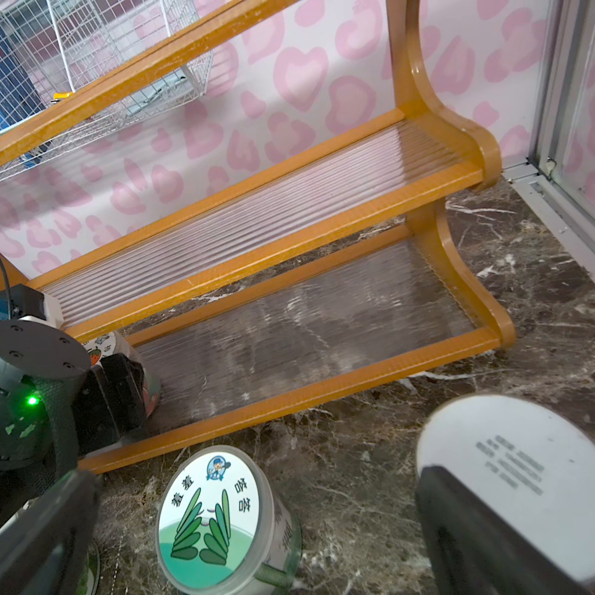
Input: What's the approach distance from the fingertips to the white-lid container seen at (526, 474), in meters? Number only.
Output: 0.05
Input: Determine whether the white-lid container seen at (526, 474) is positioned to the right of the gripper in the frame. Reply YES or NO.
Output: YES
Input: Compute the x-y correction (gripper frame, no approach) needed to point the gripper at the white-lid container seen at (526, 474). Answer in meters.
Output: 0.14 to the right and 0.06 down
